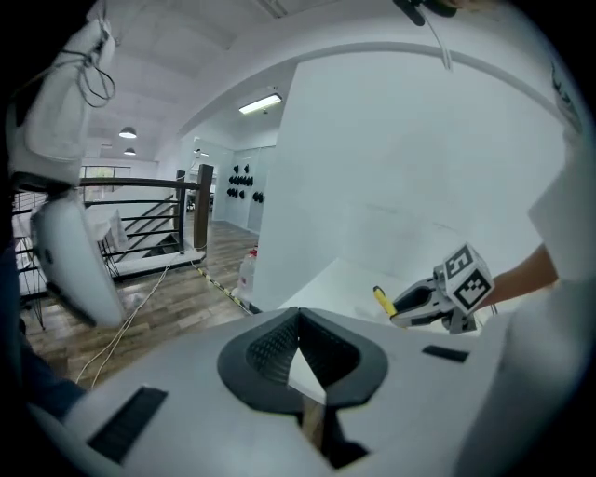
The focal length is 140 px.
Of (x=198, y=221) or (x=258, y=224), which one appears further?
(x=258, y=224)

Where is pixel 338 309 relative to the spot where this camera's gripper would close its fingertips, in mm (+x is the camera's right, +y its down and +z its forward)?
(97, 132, 221)

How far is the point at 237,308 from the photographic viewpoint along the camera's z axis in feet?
3.882

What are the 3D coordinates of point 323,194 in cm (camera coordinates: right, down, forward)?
(14.0, -23.4, 72.9)

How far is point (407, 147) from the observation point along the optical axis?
0.490 metres

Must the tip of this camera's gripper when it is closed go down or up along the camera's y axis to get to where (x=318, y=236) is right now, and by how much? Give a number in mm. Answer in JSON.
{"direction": "up", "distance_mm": 63}

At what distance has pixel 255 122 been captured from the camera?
3.387 meters

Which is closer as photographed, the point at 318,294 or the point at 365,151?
the point at 318,294

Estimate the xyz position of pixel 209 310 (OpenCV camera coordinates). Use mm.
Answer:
(-789, 653, 1055)

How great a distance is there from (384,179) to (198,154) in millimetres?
4772

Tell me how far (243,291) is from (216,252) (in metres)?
1.318

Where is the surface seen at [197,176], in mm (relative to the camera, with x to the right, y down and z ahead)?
(-1322, -816, 1555)

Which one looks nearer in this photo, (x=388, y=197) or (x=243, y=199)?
(x=388, y=197)

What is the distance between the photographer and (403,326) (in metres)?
0.197

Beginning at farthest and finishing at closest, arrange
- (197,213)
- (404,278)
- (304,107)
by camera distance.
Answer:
(197,213) → (304,107) → (404,278)

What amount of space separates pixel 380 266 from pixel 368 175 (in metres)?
0.448

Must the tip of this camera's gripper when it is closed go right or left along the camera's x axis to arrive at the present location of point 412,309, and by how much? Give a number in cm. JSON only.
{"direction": "right", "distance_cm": 20.3}

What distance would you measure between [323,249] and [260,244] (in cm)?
47.7

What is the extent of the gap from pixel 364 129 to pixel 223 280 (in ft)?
6.203

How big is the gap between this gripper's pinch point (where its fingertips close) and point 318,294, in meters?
0.297

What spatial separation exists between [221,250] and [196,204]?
97.4cm

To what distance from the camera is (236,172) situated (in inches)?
161.59

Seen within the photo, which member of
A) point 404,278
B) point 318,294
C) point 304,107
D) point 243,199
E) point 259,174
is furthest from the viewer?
point 243,199

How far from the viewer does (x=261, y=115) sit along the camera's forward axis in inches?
127.68

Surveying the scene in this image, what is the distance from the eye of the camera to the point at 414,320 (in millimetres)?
183

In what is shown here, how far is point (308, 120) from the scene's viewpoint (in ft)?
2.336

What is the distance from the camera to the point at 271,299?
1009 mm
